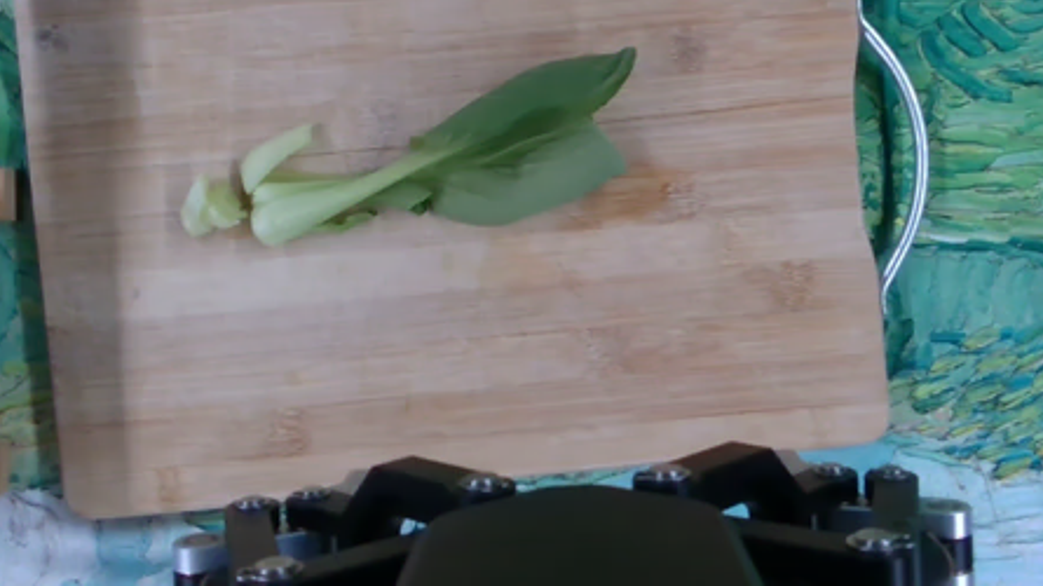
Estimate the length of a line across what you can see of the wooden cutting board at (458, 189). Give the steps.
Real size ≈ 33.5 cm
Opposite edges: (37, 227), (857, 155)
Apparent size = sqrt((857 - 37)^2 + (227 - 155)^2) = 823 px
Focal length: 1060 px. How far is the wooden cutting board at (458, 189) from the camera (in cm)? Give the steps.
Distance from the camera = focal length * real size / apparent size = 1060 * 33.5 / 823 = 43.1 cm
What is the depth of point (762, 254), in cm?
43.8
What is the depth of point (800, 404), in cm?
44.1
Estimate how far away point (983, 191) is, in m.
0.455
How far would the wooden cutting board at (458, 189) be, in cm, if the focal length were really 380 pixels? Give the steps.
Distance from the camera = focal length * real size / apparent size = 380 * 33.5 / 823 = 15.5 cm
